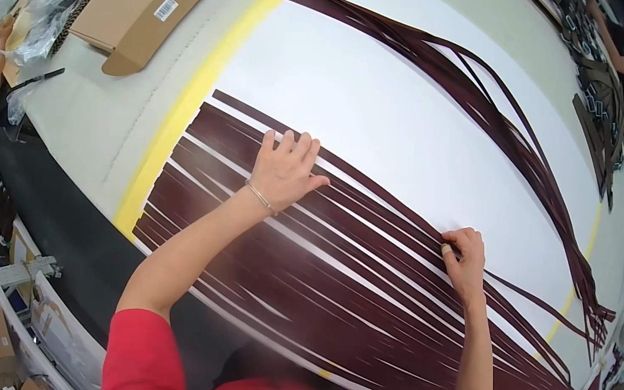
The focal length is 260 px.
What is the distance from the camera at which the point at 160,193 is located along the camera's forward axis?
40.2 centimetres

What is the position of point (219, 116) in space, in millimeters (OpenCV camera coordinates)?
(-150, -133, 400)

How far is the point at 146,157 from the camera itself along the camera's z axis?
0.401m

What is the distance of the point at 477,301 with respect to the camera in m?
0.316

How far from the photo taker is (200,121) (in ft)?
1.313

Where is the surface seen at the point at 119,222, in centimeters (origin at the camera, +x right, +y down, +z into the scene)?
(-36.7, 5.0, 39.9)

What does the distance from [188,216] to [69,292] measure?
1607 millimetres

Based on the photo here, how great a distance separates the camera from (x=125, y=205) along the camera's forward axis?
1.305ft

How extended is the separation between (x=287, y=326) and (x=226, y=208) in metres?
0.231

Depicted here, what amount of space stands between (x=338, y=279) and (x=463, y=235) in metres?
0.217

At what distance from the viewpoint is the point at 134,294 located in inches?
9.24

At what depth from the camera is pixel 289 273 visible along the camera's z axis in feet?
1.320

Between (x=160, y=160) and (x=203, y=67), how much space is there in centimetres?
18.9

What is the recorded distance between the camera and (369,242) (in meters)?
0.399

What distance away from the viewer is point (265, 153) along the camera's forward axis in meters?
0.351

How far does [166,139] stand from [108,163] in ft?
0.484

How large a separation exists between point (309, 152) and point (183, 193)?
22.3 cm

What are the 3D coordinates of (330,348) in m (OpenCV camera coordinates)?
(0.042, 0.267, 0.399)

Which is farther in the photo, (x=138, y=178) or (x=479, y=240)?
(x=138, y=178)
